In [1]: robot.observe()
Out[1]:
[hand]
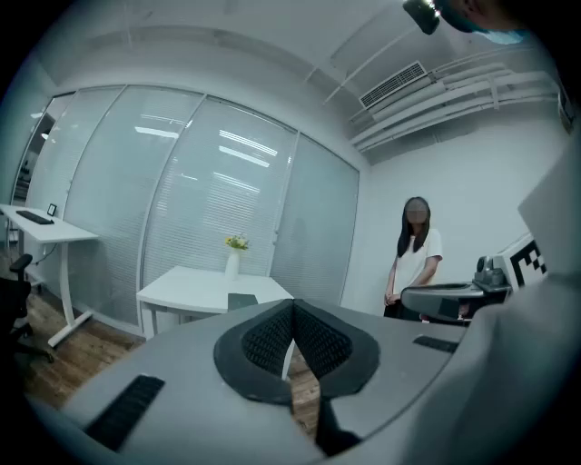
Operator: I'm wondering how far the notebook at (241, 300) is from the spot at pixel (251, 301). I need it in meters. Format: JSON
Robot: {"result_m": 0.05}
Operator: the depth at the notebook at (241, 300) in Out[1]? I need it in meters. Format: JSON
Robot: {"result_m": 0.59}
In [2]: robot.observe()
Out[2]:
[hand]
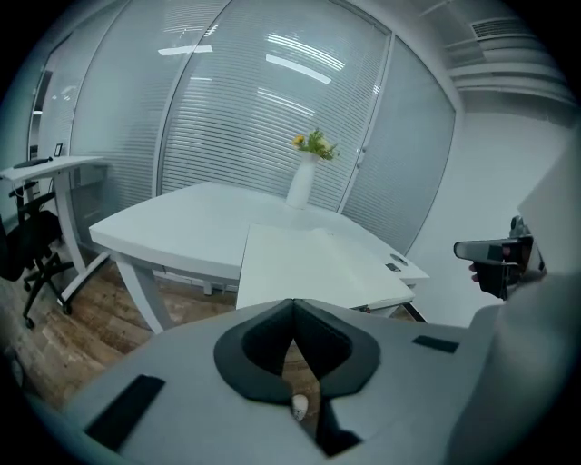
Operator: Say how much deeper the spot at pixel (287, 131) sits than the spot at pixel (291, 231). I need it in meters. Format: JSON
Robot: {"result_m": 0.29}
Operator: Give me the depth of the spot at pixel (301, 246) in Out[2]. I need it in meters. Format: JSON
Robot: {"result_m": 0.22}
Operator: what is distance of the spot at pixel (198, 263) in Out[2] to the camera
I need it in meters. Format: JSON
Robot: {"result_m": 0.15}
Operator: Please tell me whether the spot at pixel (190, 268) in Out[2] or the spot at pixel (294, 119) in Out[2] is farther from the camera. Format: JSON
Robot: {"result": "spot at pixel (294, 119) in Out[2]"}
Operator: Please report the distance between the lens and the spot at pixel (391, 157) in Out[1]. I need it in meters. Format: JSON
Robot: {"result_m": 1.70}
